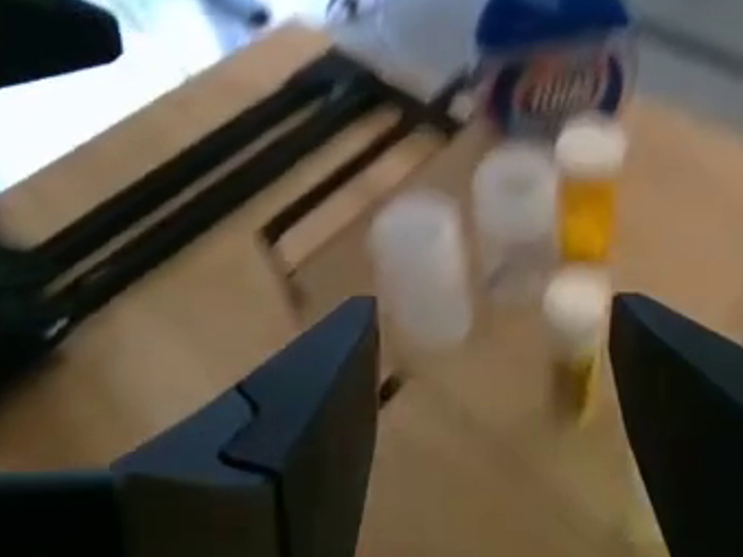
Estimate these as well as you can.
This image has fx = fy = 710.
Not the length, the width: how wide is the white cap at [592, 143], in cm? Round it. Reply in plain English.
The real width of the white cap at [592, 143] is roughly 3 centimeters.
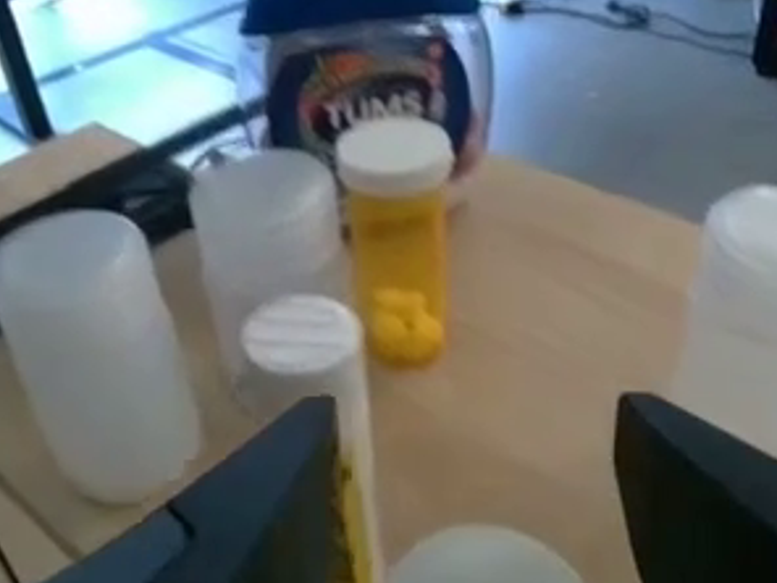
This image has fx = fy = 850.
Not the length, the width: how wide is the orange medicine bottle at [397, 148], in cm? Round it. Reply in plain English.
The real width of the orange medicine bottle at [397, 148] is roughly 2 centimeters.
